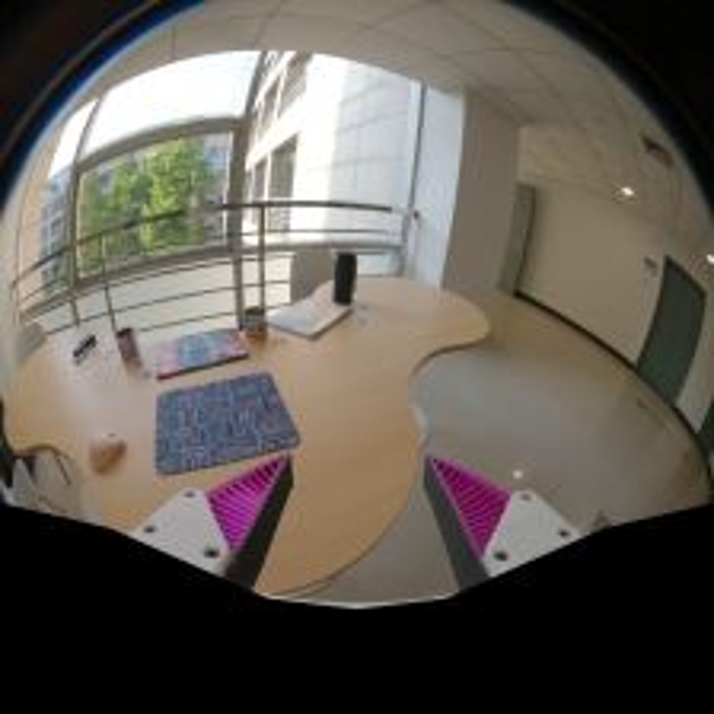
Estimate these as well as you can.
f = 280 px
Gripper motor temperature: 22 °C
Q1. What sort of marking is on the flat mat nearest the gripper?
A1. Pale, maze-like lines

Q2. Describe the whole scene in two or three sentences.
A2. A wavy-edged wooden table stands indoors beside a large window with a metal railing, with a tree and pale buildings outside. Several objects are spread over the table, and a two-fingered gripper reaches in from the bottom of the view. To the right is a shiny tiled floor leading to a pale wall with a dark door.

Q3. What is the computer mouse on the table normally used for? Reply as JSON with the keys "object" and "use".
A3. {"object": "computer mouse", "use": "moving the pointer and clicking on a computer"}

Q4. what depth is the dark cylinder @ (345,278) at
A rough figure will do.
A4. Around 4 feet

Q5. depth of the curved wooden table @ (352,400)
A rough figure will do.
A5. Around 2 feet

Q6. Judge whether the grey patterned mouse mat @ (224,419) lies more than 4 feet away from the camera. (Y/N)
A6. N

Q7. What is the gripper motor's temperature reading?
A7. 22 °C

